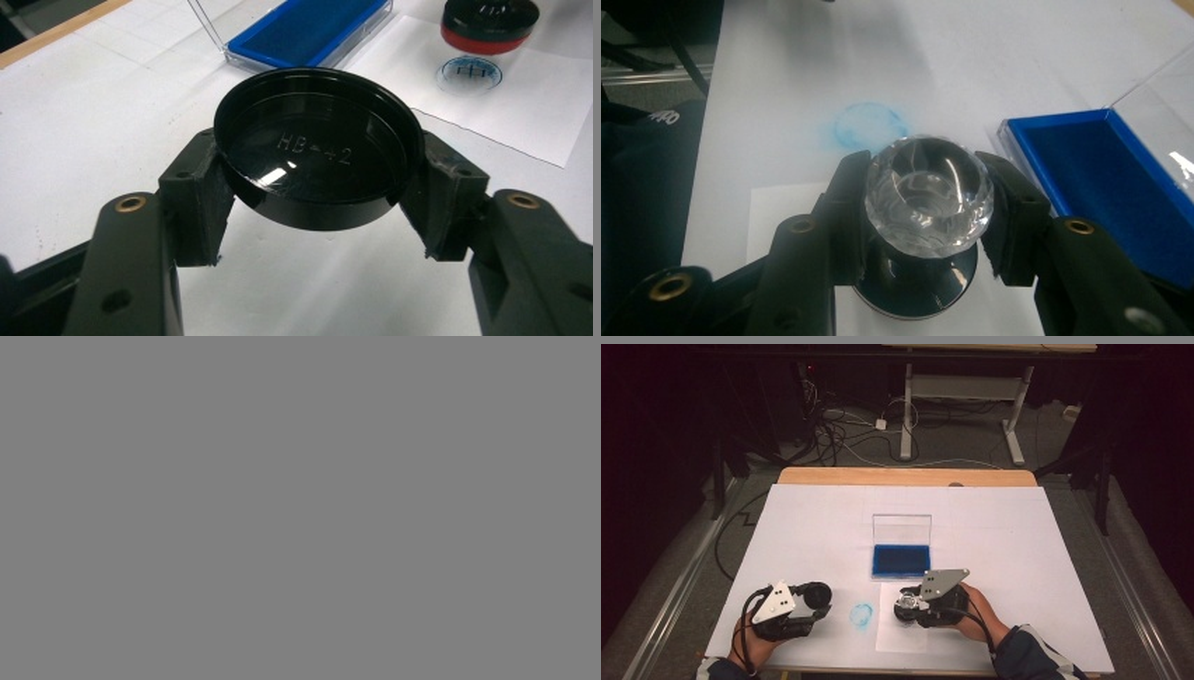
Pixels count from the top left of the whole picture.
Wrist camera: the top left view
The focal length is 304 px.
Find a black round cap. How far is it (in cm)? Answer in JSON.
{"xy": [318, 164], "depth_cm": 10.5}
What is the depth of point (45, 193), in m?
0.198
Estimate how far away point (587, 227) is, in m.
0.142
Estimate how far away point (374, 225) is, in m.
0.156
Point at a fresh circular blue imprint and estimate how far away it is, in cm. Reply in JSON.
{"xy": [470, 71], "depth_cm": 21.7}
